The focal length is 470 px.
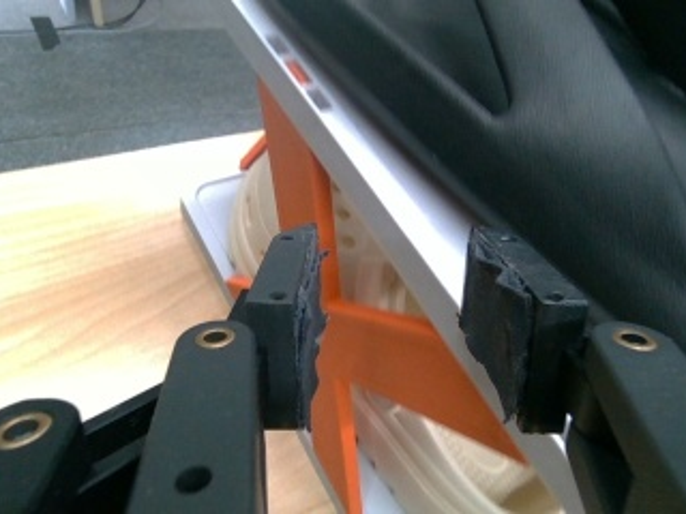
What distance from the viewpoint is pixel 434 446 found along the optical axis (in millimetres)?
203

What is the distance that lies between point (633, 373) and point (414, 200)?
7.6cm

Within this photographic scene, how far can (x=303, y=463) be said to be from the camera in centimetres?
24.5

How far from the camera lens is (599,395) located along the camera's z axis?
0.215 ft

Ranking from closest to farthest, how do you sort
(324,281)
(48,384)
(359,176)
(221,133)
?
(359,176)
(324,281)
(48,384)
(221,133)

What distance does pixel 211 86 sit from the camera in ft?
4.352

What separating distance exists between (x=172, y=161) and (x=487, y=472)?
10.93 inches

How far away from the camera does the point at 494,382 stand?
88mm

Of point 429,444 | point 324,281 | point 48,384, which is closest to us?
point 324,281

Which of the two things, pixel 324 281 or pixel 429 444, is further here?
pixel 429 444

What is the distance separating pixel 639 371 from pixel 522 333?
0.058ft

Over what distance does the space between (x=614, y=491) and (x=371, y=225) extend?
84 mm

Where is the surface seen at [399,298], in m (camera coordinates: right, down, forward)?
(0.018, 0.013, 0.150)

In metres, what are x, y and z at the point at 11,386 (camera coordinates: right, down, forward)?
(-0.163, 0.064, 0.229)

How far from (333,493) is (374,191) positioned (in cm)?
17.8

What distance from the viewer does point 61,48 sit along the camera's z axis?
4.073ft

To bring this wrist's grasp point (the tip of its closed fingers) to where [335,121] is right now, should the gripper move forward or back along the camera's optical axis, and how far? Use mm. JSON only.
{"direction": "forward", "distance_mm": 24}

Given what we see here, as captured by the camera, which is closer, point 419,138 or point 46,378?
point 419,138

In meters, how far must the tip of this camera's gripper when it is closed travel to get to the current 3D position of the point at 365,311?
0.042

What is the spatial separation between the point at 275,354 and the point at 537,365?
0.141ft

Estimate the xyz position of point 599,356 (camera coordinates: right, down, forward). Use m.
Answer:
(0.037, 0.014, 0.067)

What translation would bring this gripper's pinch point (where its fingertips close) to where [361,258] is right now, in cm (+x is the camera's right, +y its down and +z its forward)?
(-0.4, -0.7, 4.5)

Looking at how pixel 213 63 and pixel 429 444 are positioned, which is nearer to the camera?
pixel 429 444

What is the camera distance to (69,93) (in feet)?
3.831

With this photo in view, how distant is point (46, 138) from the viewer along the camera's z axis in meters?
1.075

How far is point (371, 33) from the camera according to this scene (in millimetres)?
135

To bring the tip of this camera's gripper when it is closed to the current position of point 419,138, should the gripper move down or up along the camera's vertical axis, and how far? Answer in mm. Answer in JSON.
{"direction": "up", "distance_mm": 42}
